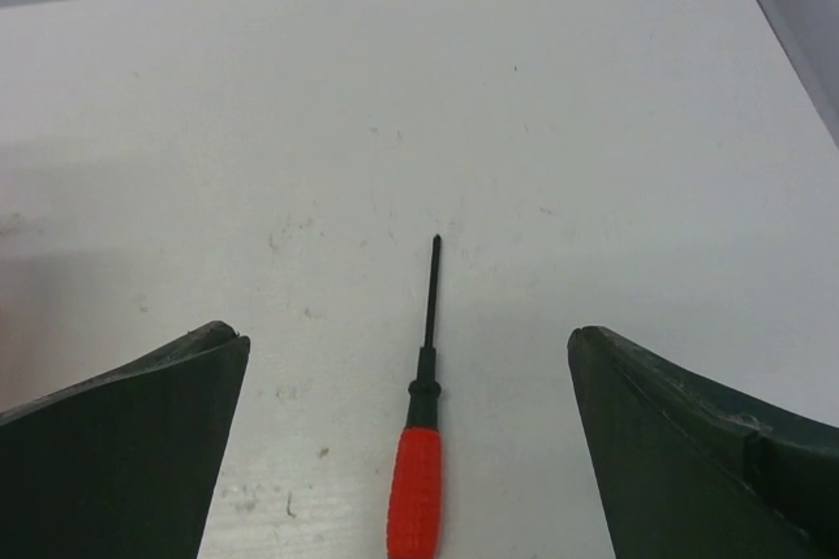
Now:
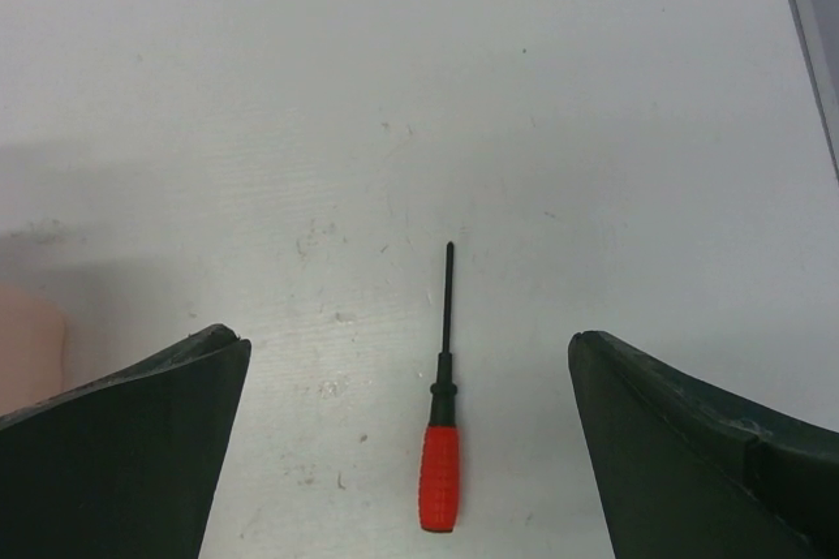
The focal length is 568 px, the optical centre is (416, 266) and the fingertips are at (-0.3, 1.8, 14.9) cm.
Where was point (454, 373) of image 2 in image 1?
[436, 371]
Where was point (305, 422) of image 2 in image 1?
[254, 433]
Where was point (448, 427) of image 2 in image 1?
[428, 429]
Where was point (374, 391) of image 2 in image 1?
[341, 396]
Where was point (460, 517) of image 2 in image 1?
[439, 549]
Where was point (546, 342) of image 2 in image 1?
[541, 338]
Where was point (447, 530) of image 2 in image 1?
out of view
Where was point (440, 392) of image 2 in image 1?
[420, 390]
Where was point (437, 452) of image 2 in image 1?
[413, 458]
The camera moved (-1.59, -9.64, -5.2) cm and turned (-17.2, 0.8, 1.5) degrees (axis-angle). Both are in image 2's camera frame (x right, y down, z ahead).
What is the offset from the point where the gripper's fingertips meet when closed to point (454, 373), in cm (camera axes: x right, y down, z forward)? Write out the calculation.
Match in image 1: (436, 371)
Lens distortion: small
Without the rotation = (436, 371) rotated by (17.2, -0.8, -1.5) degrees = (428, 199)
Disparity in y = 199 - 373 = -174 px
Pixels from centre = 199 - 266 = -67 px
Depth = (focal length × move down - pixels from centre × move ahead) / disparity = (568 × (-9.64) - (-67) × (-5.2)) / (-174) = (-5475.52 - 348.4) / (-174) = -5823.92 / (-174) = 33.5 cm
Right of the camera = (x - centre x) × depth / focal length = (454 - 416) × 33.5 / 568 = 2.2 cm
Down from the camera = (y - centre y) × depth / focal length = (373 - 266) × 33.5 / 568 = 6.3 cm
Offset = (right, down, depth) - fingertips = (2.2, 6.3, 33.5) - (-0.3, 1.8, 14.9) = (2.5, 4.5, 18.6) cm
Between the fingers? no
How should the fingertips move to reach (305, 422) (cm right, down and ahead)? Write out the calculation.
Match in image 1: (254, 433)
Lens distortion: small
Without the rotation = (254, 433) rotated by (17.2, -0.8, -1.5) degrees = (254, 262)
Disparity in y = 262 - 422 = -160 px
Pixels from centre = 262 - 266 = -4 px
Depth = (focal length × move down - pixels from centre × move ahead) / disparity = (568 × (-9.64) - (-4) × (-5.2)) / (-160) = (-5475.52 - 20.8) / (-160) = -5496.32 / (-160) = 34.4 cm
Right of the camera = (x - centre x) × depth / focal length = (305 - 416) × 34.4 / 568 = -6.7 cm
Down from the camera = (y - centre y) × depth / focal length = (422 - 266) × 34.4 / 568 = 9.4 cm
Offset = (right, down, depth) - fingertips = (-6.7, 9.4, 34.4) - (-0.3, 1.8, 14.9) = (-6.4, 7.6, 19.5) cm
Between the fingers? no
